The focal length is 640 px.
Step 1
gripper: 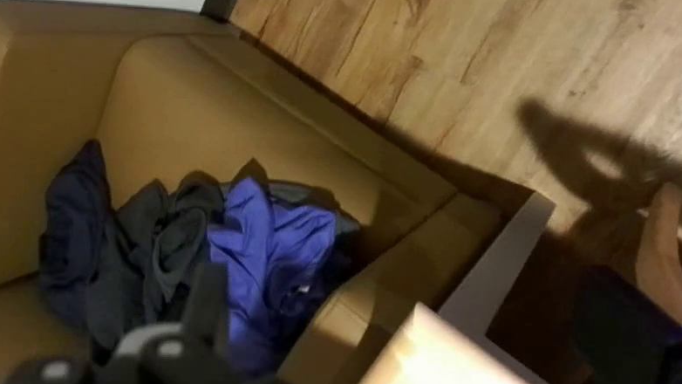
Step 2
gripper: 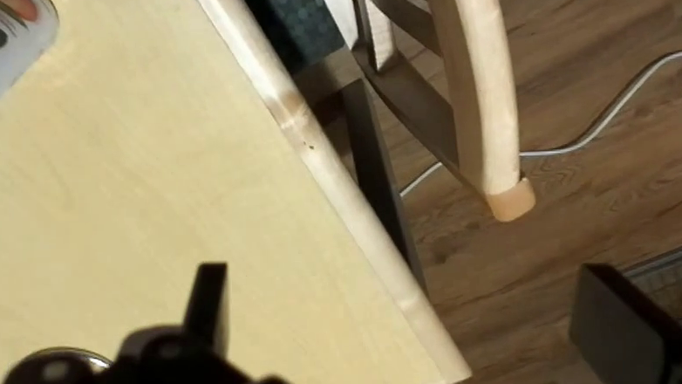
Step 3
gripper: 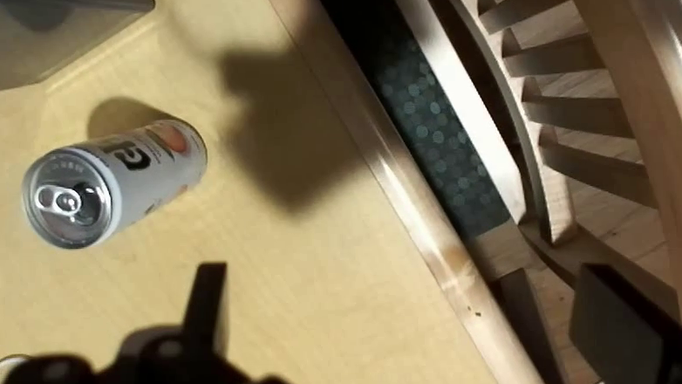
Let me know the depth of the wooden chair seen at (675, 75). 31.8 centimeters
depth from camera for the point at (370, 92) 45.4 centimeters
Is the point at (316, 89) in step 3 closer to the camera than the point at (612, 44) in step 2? yep
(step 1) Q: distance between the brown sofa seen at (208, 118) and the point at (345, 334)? 45.8 centimeters
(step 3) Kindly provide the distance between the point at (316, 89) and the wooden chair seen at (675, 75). 21.6 centimeters
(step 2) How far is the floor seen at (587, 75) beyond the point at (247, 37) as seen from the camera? 90.3 centimeters
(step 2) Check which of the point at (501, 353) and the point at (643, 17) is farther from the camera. the point at (501, 353)
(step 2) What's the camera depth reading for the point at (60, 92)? 51.0 centimeters
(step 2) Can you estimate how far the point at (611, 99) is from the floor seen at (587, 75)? 8.3 centimeters
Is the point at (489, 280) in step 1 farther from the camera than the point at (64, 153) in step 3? yep
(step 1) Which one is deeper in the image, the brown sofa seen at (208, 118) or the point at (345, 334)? the brown sofa seen at (208, 118)
